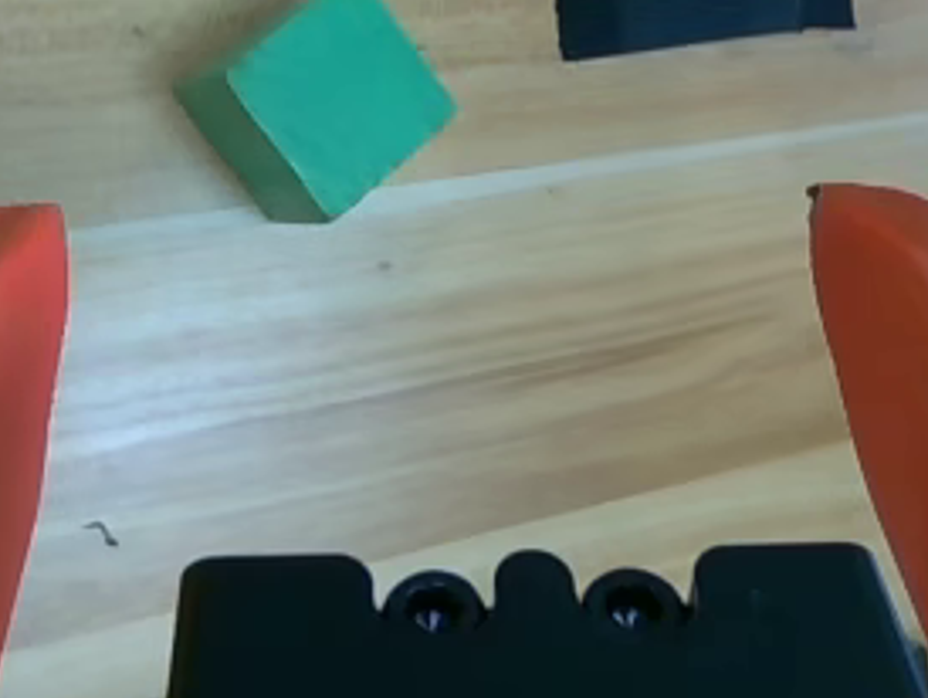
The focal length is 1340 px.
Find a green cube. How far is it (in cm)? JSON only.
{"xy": [330, 99], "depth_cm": 28.8}
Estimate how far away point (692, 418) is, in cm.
36.8
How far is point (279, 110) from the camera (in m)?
0.28
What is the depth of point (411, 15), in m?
0.34
